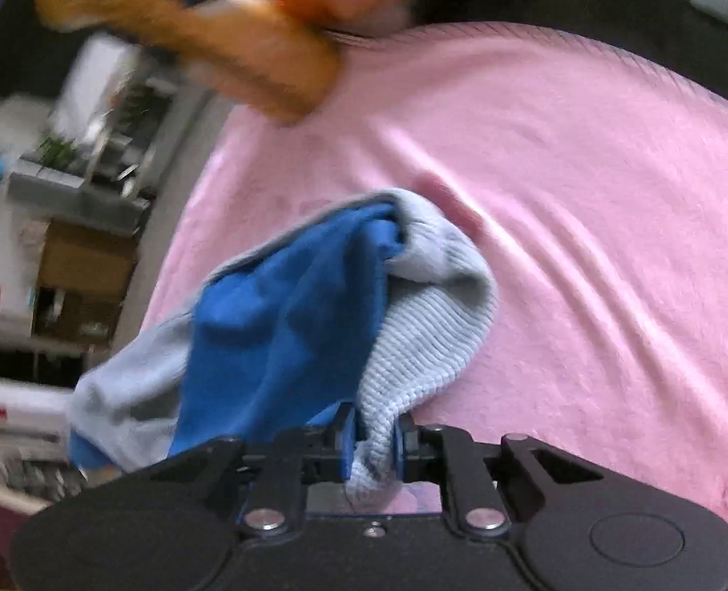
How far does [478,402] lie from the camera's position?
14.0 centimetres

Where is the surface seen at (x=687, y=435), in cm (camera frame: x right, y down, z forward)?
(10.8, 4.4, 8.3)

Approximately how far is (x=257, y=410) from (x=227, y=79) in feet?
0.727

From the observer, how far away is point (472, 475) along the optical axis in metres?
0.068

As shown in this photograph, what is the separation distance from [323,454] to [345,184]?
0.169m

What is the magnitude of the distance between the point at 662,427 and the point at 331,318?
0.135m

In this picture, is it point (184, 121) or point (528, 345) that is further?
point (184, 121)

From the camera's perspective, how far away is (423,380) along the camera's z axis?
0.396 feet

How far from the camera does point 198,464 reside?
0.074 meters

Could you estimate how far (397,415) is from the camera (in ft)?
0.374

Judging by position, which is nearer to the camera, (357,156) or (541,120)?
(541,120)

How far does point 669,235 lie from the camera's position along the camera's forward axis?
10.1 centimetres

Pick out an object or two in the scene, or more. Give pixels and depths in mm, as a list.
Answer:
- pink blanket [596,226]: 121 mm

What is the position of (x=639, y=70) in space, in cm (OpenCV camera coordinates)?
(12.1, -10.5, 11.1)

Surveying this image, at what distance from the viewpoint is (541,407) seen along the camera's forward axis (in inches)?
4.83

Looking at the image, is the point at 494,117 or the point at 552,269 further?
the point at 494,117

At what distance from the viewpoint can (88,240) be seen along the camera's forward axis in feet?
5.534

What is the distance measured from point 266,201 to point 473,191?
0.564 ft
